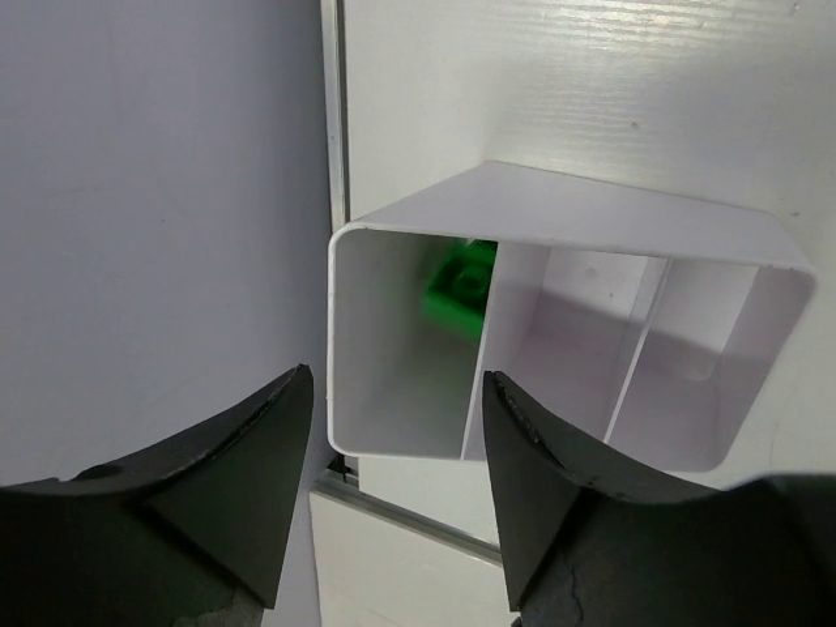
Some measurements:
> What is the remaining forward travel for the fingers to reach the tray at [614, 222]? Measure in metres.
approx. 0.062 m
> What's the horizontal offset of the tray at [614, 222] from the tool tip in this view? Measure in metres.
right: 0.076 m
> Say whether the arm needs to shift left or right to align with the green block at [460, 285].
right
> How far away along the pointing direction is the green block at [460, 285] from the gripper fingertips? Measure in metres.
approx. 0.100 m
